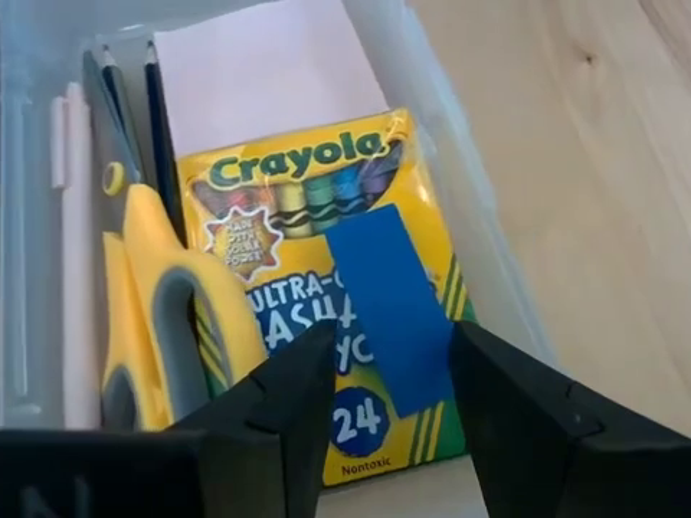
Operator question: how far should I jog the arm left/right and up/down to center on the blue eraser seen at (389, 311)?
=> left 0.2 centimetres, up 1.1 centimetres
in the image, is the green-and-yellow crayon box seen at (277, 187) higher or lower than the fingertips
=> higher
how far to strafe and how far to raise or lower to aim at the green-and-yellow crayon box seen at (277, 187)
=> left 2.9 centimetres, up 3.3 centimetres
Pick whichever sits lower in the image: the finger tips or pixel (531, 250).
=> the finger tips
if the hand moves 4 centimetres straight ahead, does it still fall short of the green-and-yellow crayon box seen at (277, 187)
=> no
